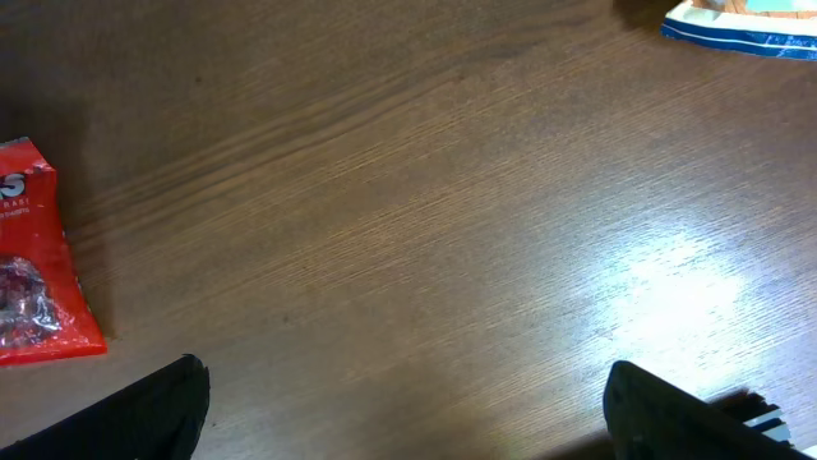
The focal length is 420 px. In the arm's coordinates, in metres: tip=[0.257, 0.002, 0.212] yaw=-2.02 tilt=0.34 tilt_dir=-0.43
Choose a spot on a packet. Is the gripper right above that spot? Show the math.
Packet: at (49, 331)
Spot straight below the gripper: (408, 247)
Offset right in the image ≈ -0.272 m
Offset up in the image ≈ -0.063 m
Image right, in the arm's axes = (cos(yaw), sin(yaw)) = (cos(-2.02), sin(-2.02)) = (-0.434, -0.901)
Image up, in the arm's axes = (-sin(yaw), cos(yaw)) = (0.901, -0.434)
Move = offset right * image right + offset up * image up = -0.272 * (-0.434, -0.901) + (-0.063) * (0.901, -0.434) = (0.061, 0.272) m
Goal = tip + move = (0.257, 0.002) + (0.061, 0.272) = (0.318, 0.274) m
Distance to move = sqrt(0.061^2 + 0.272^2) = 0.279 m
Lined up (within 0.02 m)? 0.279 >= 0.02, so no
